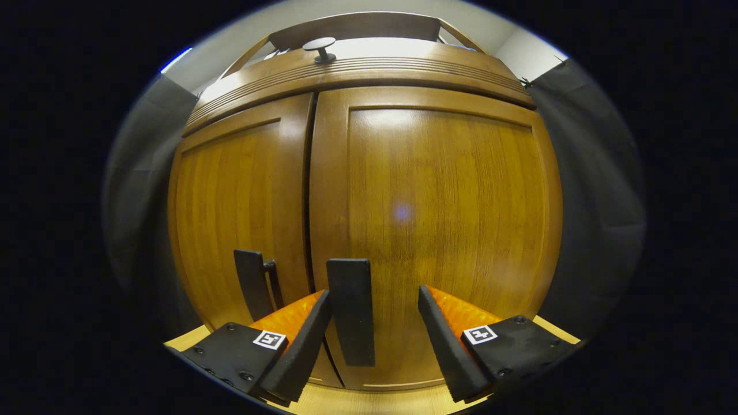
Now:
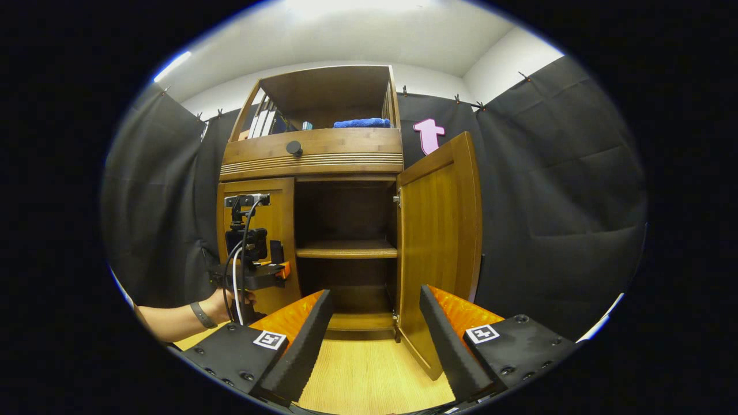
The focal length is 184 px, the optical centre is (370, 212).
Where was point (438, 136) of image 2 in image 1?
hidden
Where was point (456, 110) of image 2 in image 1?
hidden
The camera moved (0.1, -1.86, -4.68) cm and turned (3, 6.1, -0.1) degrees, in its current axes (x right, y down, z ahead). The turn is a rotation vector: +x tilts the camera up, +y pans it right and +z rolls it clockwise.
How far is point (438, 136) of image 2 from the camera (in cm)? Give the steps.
Match in image 1: hidden, so can't triangulate
Depth by eye ≈ 36.4 cm
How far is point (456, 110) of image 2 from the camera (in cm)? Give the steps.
Match in image 1: hidden, so can't triangulate
Depth by eye ≈ 39.2 cm
